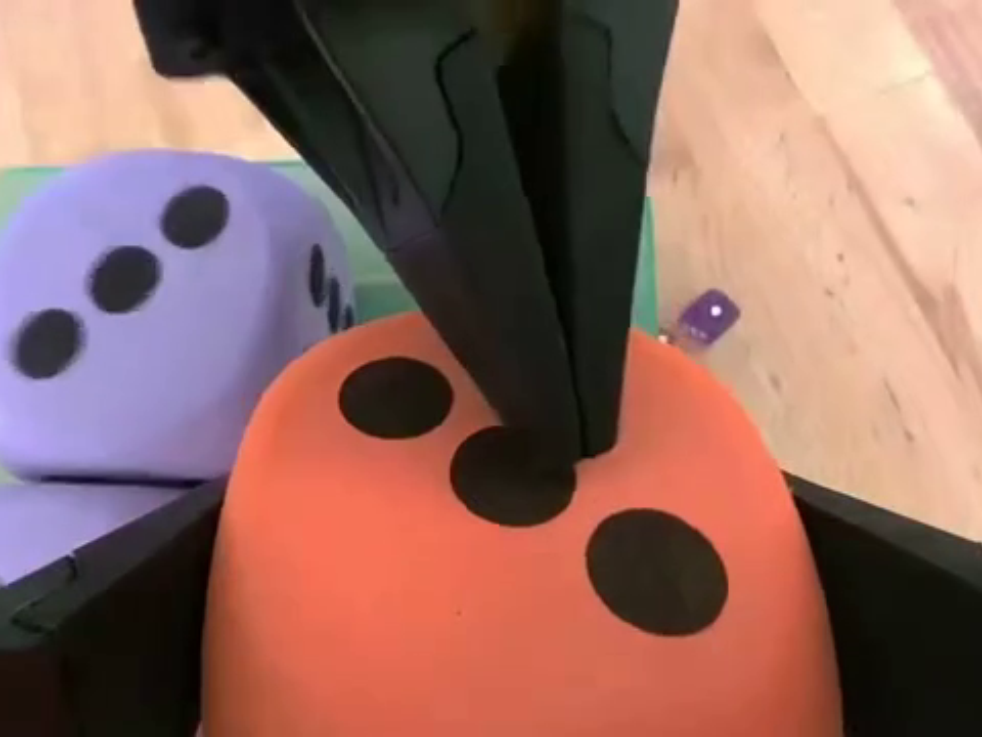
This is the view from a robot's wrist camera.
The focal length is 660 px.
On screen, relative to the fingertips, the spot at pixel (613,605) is lower.
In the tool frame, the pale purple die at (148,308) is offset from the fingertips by 7.3 cm left, 2.0 cm up and 4.2 cm forward.
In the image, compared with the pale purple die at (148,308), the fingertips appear lower.
